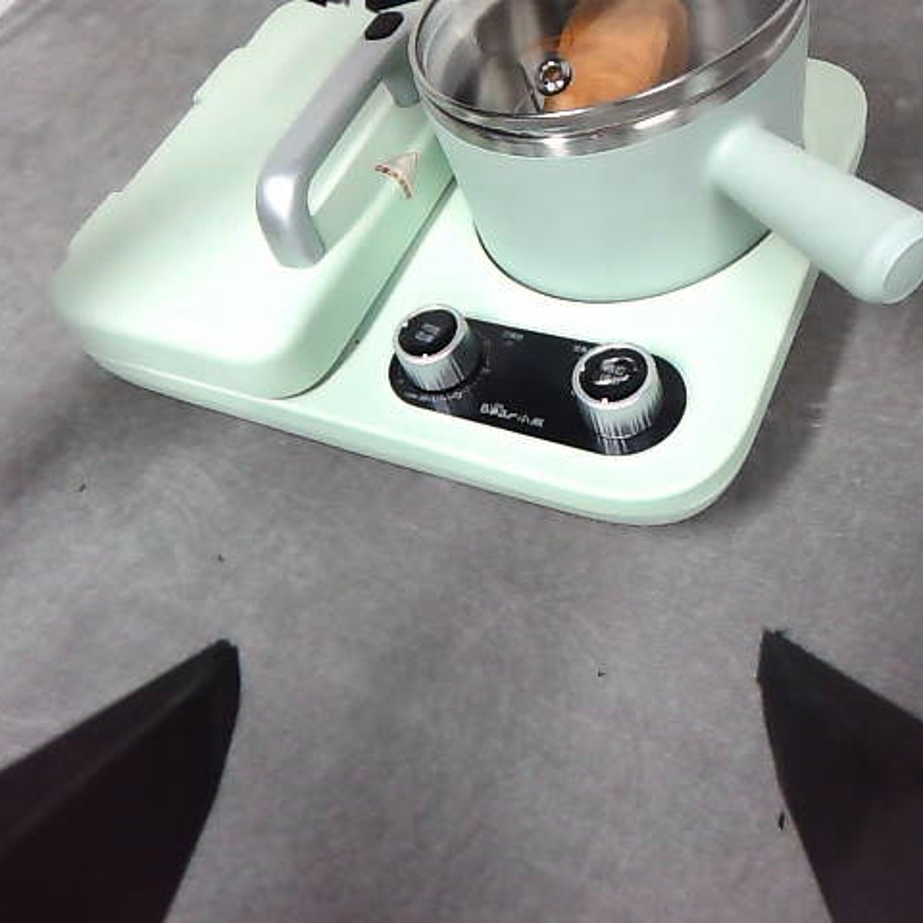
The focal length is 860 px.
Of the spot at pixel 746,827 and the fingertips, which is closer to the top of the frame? The fingertips
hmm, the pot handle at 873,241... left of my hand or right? Right
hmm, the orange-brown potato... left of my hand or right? Right
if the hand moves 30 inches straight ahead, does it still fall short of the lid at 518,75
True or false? False
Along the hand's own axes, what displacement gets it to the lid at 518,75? Right: 0.3 inches, then up: 3.5 inches, then forward: 11.1 inches
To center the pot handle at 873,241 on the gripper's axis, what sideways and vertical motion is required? Right: 4.7 inches, then up: 1.4 inches
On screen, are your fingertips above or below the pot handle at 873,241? Below
